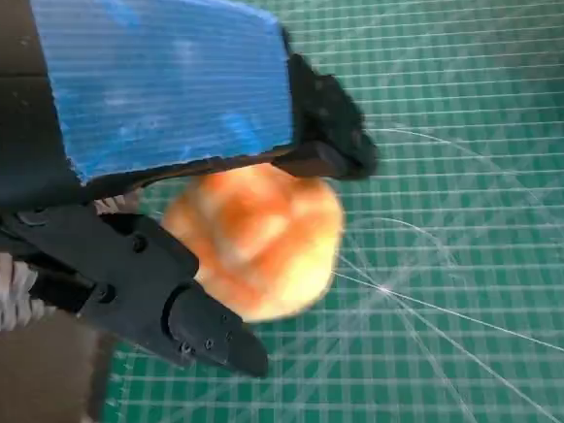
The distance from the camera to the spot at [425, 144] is 19.4 centimetres.
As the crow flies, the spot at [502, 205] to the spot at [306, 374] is 11.9 centimetres.
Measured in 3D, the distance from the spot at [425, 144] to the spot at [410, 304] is 8.3 centimetres.
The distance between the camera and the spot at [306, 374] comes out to 15.7 centimetres.
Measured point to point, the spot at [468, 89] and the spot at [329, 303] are 13.8 centimetres apart.
